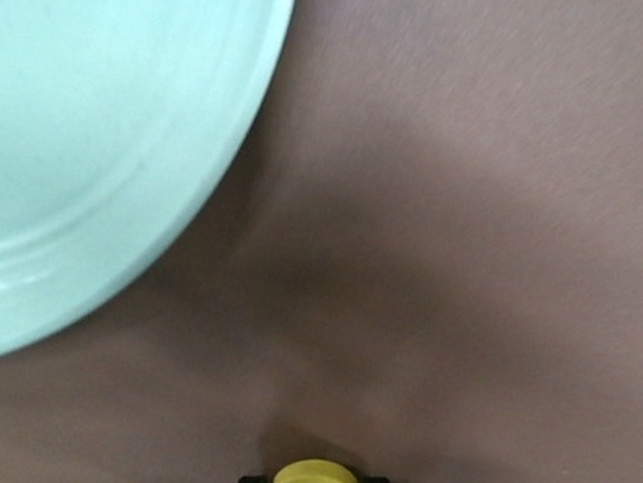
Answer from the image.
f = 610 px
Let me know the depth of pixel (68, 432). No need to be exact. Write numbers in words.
six inches
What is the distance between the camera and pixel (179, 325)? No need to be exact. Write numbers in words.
six inches
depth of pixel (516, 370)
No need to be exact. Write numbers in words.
six inches
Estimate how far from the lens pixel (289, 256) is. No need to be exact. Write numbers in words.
six inches
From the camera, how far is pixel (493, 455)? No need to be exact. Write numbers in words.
six inches
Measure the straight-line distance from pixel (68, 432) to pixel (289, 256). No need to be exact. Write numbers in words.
three inches
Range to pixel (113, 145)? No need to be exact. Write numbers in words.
five inches
